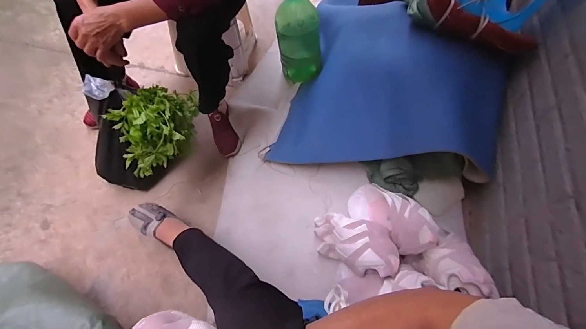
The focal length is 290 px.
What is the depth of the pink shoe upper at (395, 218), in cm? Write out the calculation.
Endpoints: (357, 190), (434, 247)
Real size ≈ 27.6 cm
Apparent size = √((434 − 357)² + (247 − 190)²) = 96 px
Depth = focal length × real size / apparent size = 290 × 27.6 / 96 = 83.4 cm
